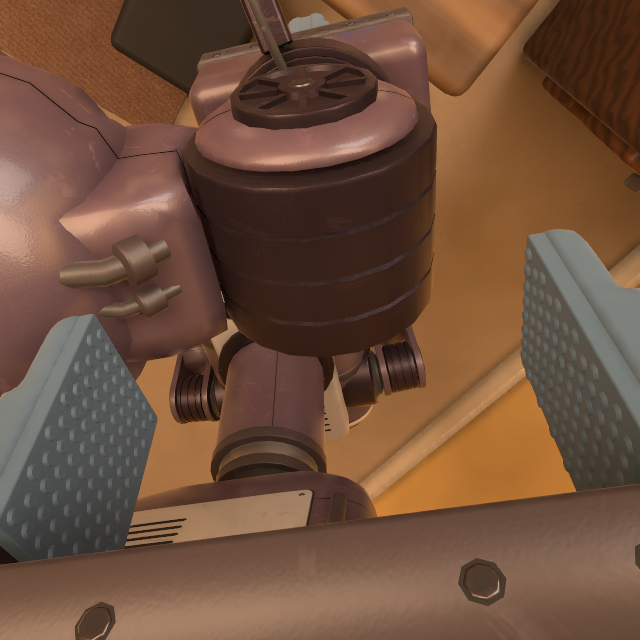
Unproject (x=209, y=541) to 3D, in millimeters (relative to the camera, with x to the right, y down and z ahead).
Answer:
(-14, 27, 68)

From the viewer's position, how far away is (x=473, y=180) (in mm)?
1376

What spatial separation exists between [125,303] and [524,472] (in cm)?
157.9

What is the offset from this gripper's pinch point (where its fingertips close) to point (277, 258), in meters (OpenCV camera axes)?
(-0.011, -0.020, 0.011)

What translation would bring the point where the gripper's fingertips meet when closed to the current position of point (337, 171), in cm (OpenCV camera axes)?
(0.5, -4.0, 0.0)

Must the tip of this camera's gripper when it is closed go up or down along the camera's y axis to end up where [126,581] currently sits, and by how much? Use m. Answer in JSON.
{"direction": "down", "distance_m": 0.027}

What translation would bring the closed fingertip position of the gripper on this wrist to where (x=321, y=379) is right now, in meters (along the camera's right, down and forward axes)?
(0.003, 0.091, 0.756)

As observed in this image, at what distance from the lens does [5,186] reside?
12.8cm

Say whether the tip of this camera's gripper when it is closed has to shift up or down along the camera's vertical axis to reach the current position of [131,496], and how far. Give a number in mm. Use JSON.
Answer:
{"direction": "down", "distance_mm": 36}

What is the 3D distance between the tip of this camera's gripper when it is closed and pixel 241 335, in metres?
0.77

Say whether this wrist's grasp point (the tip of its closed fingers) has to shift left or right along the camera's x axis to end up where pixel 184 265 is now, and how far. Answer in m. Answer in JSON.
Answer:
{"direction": "left", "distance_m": 0.037}

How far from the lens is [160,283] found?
15.1 centimetres

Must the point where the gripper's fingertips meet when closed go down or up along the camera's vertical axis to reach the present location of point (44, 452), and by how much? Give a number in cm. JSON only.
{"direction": "down", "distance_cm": 2.0}

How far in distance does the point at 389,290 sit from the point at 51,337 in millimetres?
86

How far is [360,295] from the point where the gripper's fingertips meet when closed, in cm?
2.5

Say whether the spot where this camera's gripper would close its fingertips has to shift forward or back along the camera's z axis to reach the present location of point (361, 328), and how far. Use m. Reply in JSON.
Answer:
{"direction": "forward", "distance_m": 0.027}

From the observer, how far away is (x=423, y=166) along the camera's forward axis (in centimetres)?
14.2

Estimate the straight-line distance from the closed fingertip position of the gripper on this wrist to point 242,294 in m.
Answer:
0.04

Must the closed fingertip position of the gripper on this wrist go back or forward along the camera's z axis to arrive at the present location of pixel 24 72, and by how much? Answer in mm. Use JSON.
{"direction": "forward", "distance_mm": 18}
